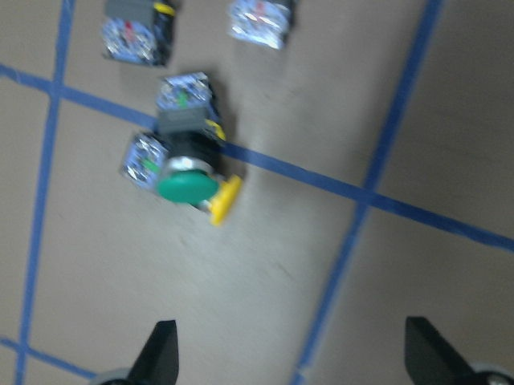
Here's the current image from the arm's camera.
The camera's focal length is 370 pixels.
Prompt: left or right of the gripper, the green cap near (186, 186)?
Response: left

Prompt: Self-check: in my camera frame, up or down to aim at the green cap near (186, 186)?
Response: up

Prompt: Approach-axis distance from fingertips to the green cap near (186, 186), please. I need it in inches.
Response: 3.9

